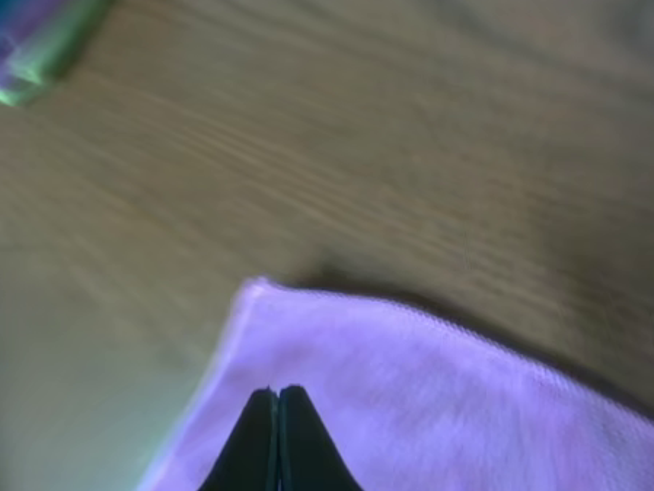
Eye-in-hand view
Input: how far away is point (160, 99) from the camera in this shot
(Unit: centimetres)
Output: 28.6
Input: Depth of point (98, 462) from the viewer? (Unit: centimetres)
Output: 23.5
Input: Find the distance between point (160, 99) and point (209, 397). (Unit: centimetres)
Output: 18.2
